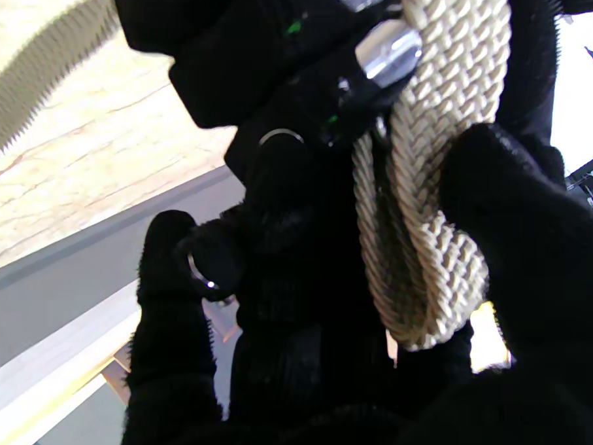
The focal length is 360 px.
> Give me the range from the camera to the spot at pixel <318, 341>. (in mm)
97 mm.
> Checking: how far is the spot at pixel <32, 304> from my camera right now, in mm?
371 mm.
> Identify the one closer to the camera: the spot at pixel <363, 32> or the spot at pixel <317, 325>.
The spot at pixel <363, 32>.
